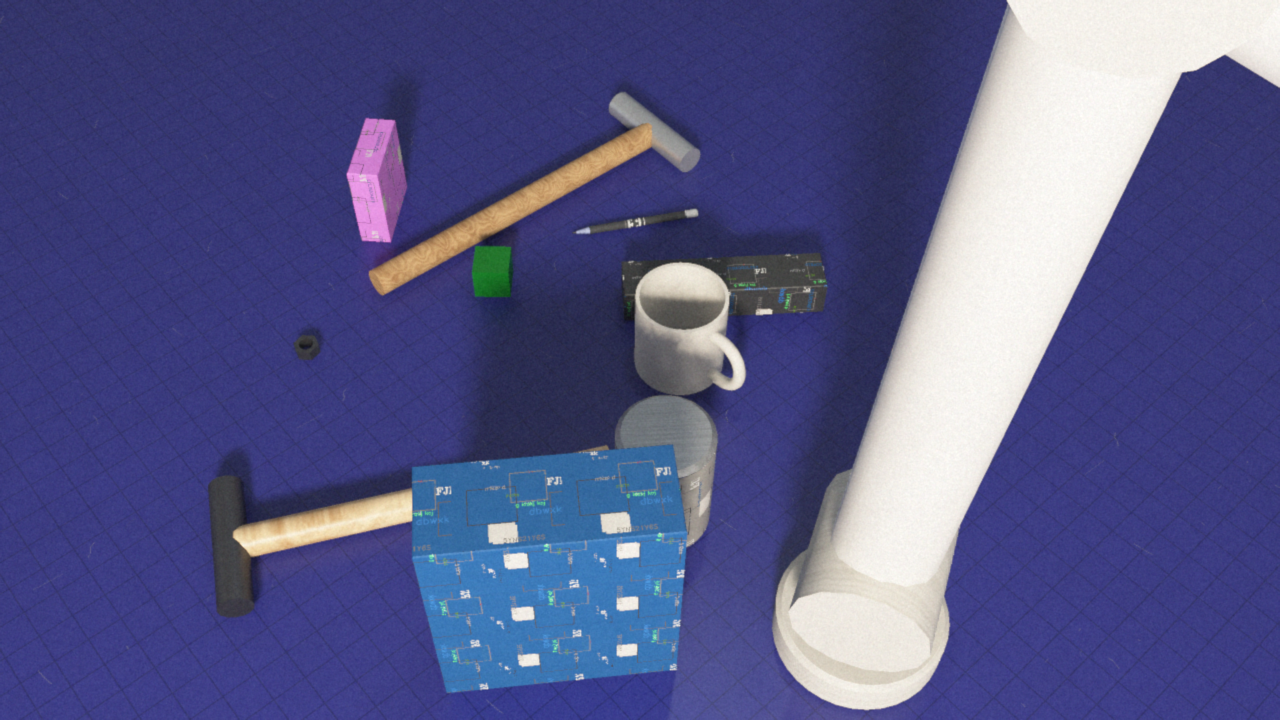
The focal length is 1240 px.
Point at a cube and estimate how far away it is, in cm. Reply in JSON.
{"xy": [492, 271], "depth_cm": 109.5}
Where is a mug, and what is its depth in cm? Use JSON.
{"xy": [684, 350], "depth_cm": 100.6}
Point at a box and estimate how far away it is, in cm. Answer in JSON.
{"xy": [377, 180], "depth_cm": 109.9}
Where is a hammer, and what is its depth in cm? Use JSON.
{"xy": [543, 192], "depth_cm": 117.3}
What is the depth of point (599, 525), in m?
0.75
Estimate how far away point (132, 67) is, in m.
1.32
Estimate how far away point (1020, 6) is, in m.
0.44
